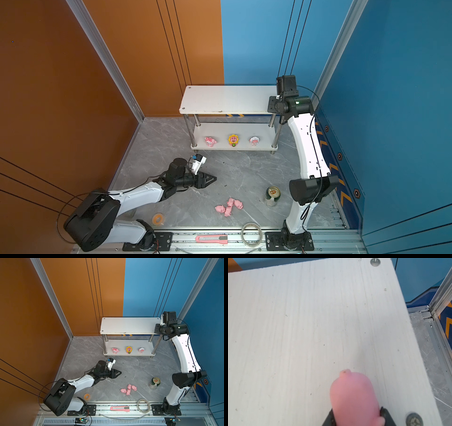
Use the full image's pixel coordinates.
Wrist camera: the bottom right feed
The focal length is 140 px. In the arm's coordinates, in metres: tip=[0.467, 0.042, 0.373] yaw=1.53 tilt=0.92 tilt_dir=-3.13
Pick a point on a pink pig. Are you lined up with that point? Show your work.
Pink pig: at (354, 394)
Where the gripper would land if lowered straight down: (357, 415)
Error right in the image: about 0.000 m
Error up in the image: about 0.012 m
Image right, in the arm's axes = (cos(yaw), sin(yaw)) = (cos(1.53), sin(1.53)) = (0.041, 0.999)
Image up, in the arm's axes = (-sin(yaw), cos(yaw)) = (-0.999, 0.041)
Move = error right * image right + error up * image up = 0.000 * (0.041, 0.999) + 0.012 * (-0.999, 0.041) = (-0.012, 0.000) m
New position = tip + move = (0.467, 0.042) + (-0.012, 0.000) = (0.455, 0.042) m
Distance to move = sqrt((-0.012)^2 + 0.000^2) = 0.012 m
Lined up (within 0.02 m)? 0.012 < 0.02, so yes
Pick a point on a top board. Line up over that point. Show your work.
Top board: at (272, 345)
Where the gripper would land if lowered straight down: (357, 415)
Error right in the image: about -0.082 m
Error up in the image: about 0.056 m
Image right, in the arm's axes = (cos(yaw), sin(yaw)) = (cos(1.53), sin(1.53)) = (0.041, 0.999)
Image up, in the arm's axes = (-sin(yaw), cos(yaw)) = (-0.999, 0.041)
Move = error right * image right + error up * image up = -0.082 * (0.041, 0.999) + 0.056 * (-0.999, 0.041) = (-0.059, -0.080) m
New position = tip + move = (0.467, 0.042) + (-0.059, -0.080) = (0.408, -0.038) m
Distance to move = sqrt((-0.059)^2 + (-0.080)^2) = 0.099 m
Lined up before moving (within 0.02 m)? 0.099 >= 0.02, so no
